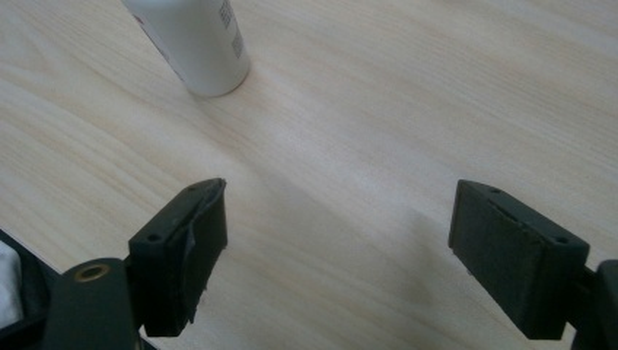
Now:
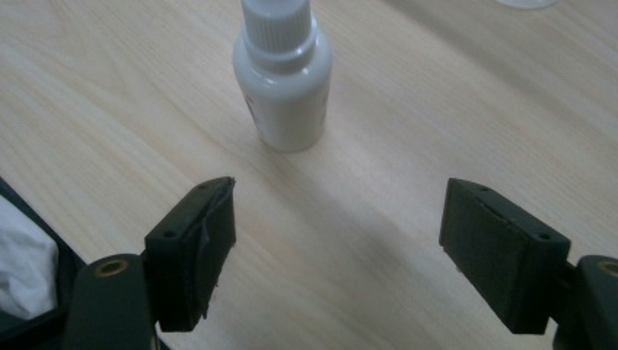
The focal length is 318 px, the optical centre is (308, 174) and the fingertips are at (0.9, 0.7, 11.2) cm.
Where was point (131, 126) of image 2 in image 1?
[55, 100]
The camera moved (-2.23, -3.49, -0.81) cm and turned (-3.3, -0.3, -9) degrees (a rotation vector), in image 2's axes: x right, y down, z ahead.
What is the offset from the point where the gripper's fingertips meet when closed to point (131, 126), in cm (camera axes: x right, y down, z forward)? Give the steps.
Same point in image 1: (55, 100)
Lens distortion: small
Corrected for the turn = (55, 100) rotated by (3.3, 0.3, 9) degrees = (69, 41)
Parallax in y = 41 − 126 = -85 px
Pixels from centre = 41 − 174 = -133 px
Depth = (focal length × move down − pixels from centre × move ahead) ÷ parallax = (318 × (-3.49) − (-133) × (-0.81)) ÷ (-85) = (-1109.82 − 107.73) ÷ (-85) = -1217.55 ÷ (-85) = 14.3 cm
Right of the camera = (x − centre x) × depth ÷ focal length = (131 − 308) × 14.3 ÷ 318 = -8.0 cm
Down from the camera = (y − centre y) × depth ÷ focal length = (126 − 174) × 14.3 ÷ 318 = -2.2 cm
Offset = (right, down, depth) − fingertips = (-8.0, -2.2, 14.3) − (0.9, 0.7, 11.2) = (-8.9, -2.9, 3.1) cm
Would closing now pinch that exact spot? no
